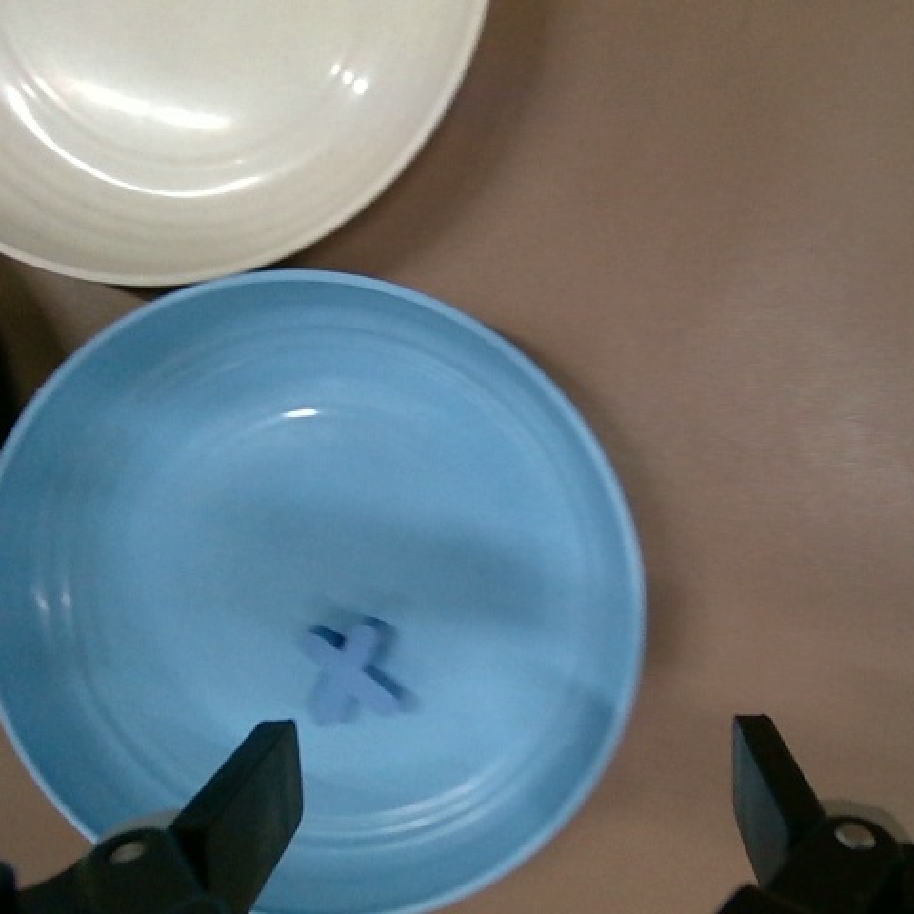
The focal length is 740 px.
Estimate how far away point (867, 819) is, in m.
0.105
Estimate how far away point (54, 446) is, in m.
0.218
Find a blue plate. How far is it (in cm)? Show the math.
Pixel: (288, 467)
Opposite edges: (1, 459), (626, 721)
Apparent span = √((626 − 1)² + (721 − 459)²) = 678 px
Real span ≈ 19.8 cm
Depth = focal length × real span ÷ apparent span = 740 × 19.8 ÷ 678 = 21.6 cm
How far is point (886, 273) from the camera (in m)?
0.230
